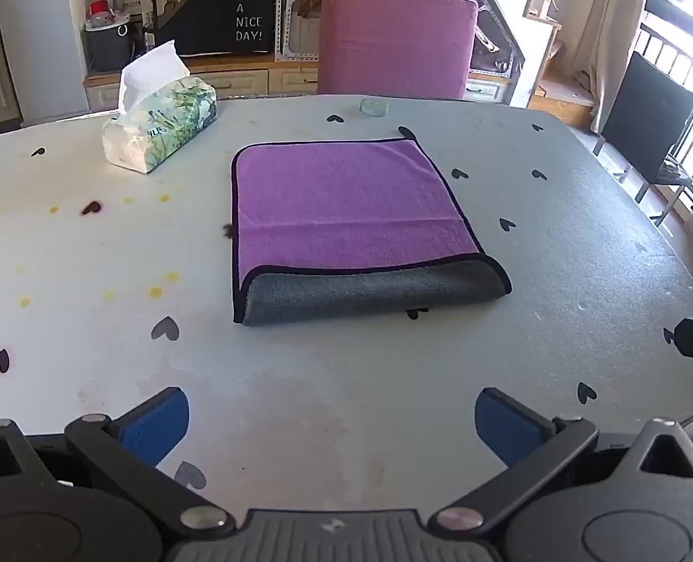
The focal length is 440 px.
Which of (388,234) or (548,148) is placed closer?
(388,234)

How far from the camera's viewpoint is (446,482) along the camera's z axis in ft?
1.087

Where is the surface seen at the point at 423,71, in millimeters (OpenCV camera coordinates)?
(384, -1027, 1927)

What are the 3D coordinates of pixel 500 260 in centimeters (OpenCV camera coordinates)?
(19.2, -2.6, 51.8)

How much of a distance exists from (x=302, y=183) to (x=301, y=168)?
3.5 cm

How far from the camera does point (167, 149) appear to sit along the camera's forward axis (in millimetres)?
551

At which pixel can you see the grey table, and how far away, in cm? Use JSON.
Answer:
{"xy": [333, 378], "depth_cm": 38.6}

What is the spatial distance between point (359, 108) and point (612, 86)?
2661mm

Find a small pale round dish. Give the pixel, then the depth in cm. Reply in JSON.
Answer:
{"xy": [375, 106], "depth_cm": 71.7}

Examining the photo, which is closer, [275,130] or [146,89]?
[146,89]

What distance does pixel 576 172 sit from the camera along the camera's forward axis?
0.703 m

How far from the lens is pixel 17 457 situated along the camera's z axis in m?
0.063

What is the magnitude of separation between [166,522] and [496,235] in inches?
21.61

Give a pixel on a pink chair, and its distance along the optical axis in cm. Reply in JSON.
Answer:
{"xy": [394, 41], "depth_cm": 178.5}

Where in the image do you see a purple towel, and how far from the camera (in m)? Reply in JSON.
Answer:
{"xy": [345, 210], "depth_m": 0.532}

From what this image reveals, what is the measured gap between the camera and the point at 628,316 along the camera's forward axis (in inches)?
19.04

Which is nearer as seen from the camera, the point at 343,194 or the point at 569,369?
the point at 569,369

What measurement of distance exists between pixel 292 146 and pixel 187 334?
33.9cm

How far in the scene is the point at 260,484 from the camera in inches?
12.32

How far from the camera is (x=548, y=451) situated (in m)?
0.078

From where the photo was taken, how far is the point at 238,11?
1.797 m

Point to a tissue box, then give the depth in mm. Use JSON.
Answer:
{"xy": [162, 122], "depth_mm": 529}
